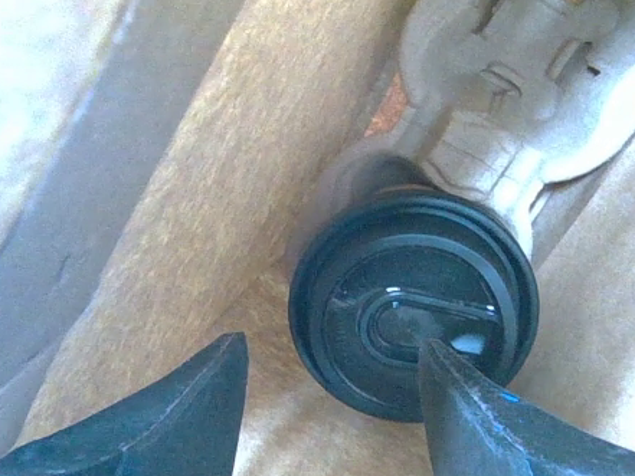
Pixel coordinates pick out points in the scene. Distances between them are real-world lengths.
Measure the straight-line distance from the spot at x=435, y=355 to the spot at x=543, y=462.
Answer: around 6.1 cm
What's the 3D distance the spot at x=519, y=440 to the spot at x=236, y=430?
Answer: around 8.0 cm
Who is nearer to the camera, the spot at x=435, y=355 or the spot at x=519, y=440?
Answer: the spot at x=519, y=440
The spot at x=212, y=387 — depth?
Answer: around 11.1 cm
For this photo, is the spot at x=543, y=462 or the spot at x=236, y=430 closer to the camera?
Answer: the spot at x=543, y=462
What's the range from the camera to the spot at x=593, y=468?
Answer: around 6.3 cm
